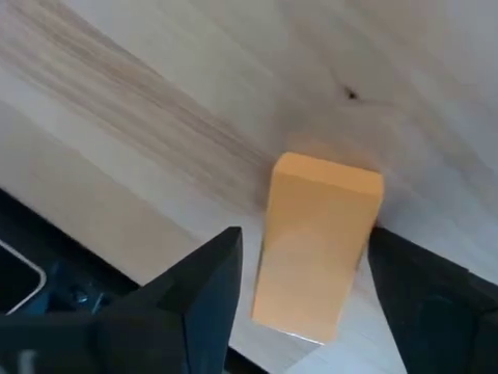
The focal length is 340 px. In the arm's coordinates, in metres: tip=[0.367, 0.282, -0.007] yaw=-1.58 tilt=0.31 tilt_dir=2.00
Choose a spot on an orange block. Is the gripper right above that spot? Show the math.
Orange block: at (315, 246)
Where the gripper would land: (310, 245)
Error right in the image ≈ 0.003 m
Error up in the image ≈ 0.006 m
Image right, in the arm's axes = (cos(yaw), sin(yaw)) = (cos(-1.58), sin(-1.58)) = (-0.009, -1.000)
Image up, in the arm's axes = (-sin(yaw), cos(yaw)) = (1.000, -0.009)
Move = error right × image right + error up × image up = 0.003 × (-0.009, -1.000) + 0.006 × (1.000, -0.009) = (0.006, -0.003) m
Target = tip + move = (0.367, 0.282) + (0.006, -0.003) = (0.373, 0.279) m
Distance to move = √(0.006² + (-0.003)²) = 0.007 m
Lined up (within 0.02 m)? 0.007 < 0.02, so yes
